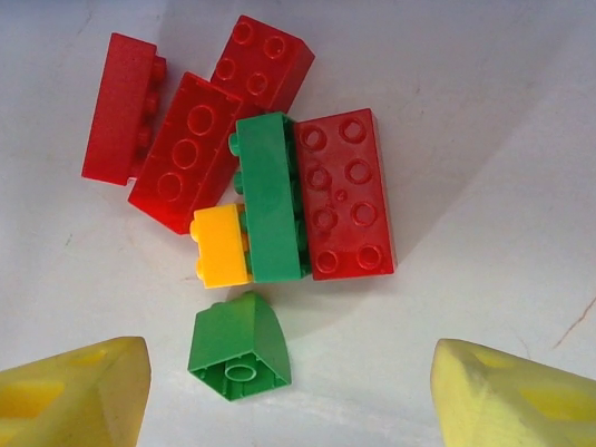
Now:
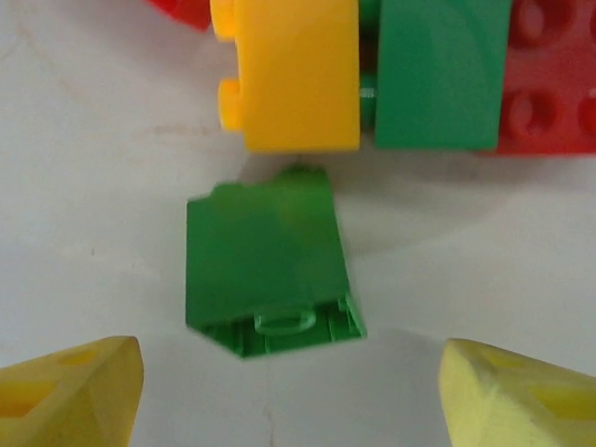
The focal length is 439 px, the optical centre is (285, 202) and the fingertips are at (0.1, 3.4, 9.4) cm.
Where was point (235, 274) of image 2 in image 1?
[210, 345]
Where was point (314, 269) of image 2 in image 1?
[240, 340]
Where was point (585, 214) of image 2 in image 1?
[405, 306]
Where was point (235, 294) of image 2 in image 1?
[209, 354]
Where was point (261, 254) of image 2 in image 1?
[220, 335]
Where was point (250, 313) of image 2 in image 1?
[216, 364]
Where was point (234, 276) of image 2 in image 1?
[209, 346]
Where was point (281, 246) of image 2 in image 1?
[228, 330]
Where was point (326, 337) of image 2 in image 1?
[270, 384]
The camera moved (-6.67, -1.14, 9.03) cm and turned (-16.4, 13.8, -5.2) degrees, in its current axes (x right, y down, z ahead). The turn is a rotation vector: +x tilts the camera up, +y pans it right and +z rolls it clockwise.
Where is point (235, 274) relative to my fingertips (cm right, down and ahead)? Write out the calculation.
Match in image 1: (210, 345)
Lens distortion: small
Without the rotation = (210, 345) rotated by (16.4, -13.8, 5.2) degrees = (93, 207)
Shift in x = 93 - 235 = -142 px
Pixels from centre = 93 - 285 = -192 px
Depth = (focal length · move right - pixels from centre · move ahead) / shift = (439 · (-6.67) - (-192) · 9.03) / (-142) = (-2928.13 - (-1733.76)) / (-142) = -1194.37 / (-142) = 8.4 cm
Right of the camera = (x - centre x) · depth / focal length = (235 - 285) · 8.4 / 439 = -1.0 cm
Down from the camera = (y - centre y) · depth / focal length = (274 - 202) · 8.4 / 439 = 1.4 cm
Offset = (right, down, depth) - fingertips = (-1.0, 1.4, 8.4) - (0.1, 3.4, 9.4) = (-1.1, -2.0, -1.0) cm
Would closing now pinch that exact spot? no
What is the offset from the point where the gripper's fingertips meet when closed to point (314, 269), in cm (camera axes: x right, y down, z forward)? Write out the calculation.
Match in image 1: (240, 340)
Lens distortion: small
Without the rotation = (240, 340) rotated by (16.4, -13.8, 5.2) degrees = (125, 204)
Shift in x = 125 - 314 = -189 px
Pixels from centre = 125 - 285 = -160 px
Depth = (focal length · move right - pixels from centre · move ahead) / shift = (439 · (-6.67) - (-160) · 9.03) / (-189) = (-2928.13 - (-1444.8)) / (-189) = -1483.33 / (-189) = 7.8 cm
Right of the camera = (x - centre x) · depth / focal length = (314 - 285) · 7.8 / 439 = 0.5 cm
Down from the camera = (y - centre y) · depth / focal length = (269 - 202) · 7.8 / 439 = 1.2 cm
Offset = (right, down, depth) - fingertips = (0.5, 1.2, 7.8) - (0.1, 3.4, 9.4) = (0.4, -2.2, -1.6) cm
Would closing now pinch that exact spot? no
